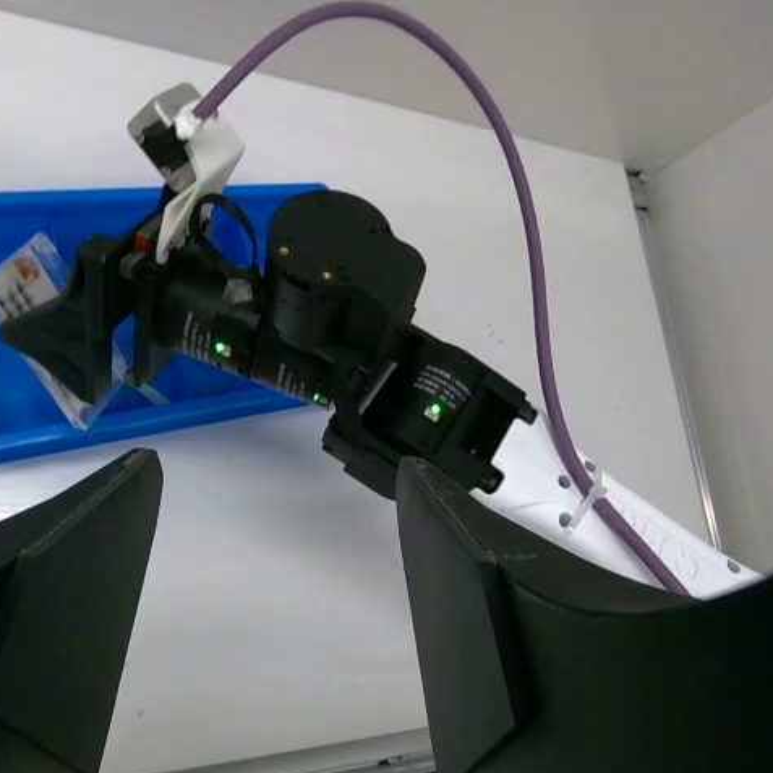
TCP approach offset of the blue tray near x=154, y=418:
21 centimetres.
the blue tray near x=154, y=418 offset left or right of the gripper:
Left: 11 centimetres.
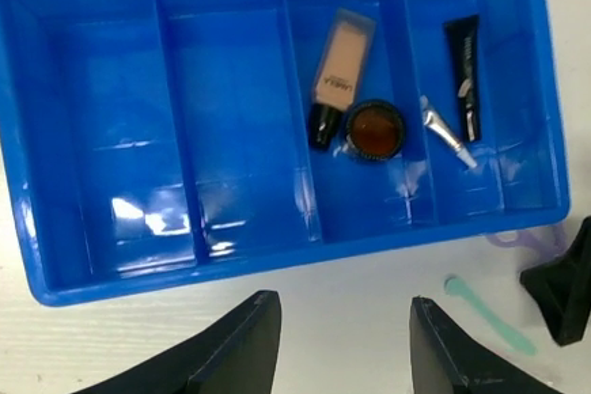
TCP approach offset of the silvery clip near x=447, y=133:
26 centimetres.
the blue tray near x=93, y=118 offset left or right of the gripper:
Left: 19 centimetres.
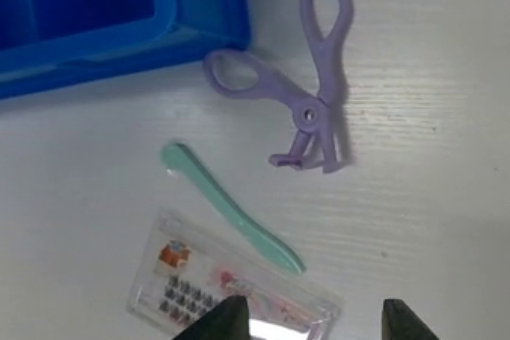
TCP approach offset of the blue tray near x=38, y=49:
15 centimetres.
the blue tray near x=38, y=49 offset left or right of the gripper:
Left: 13 centimetres.
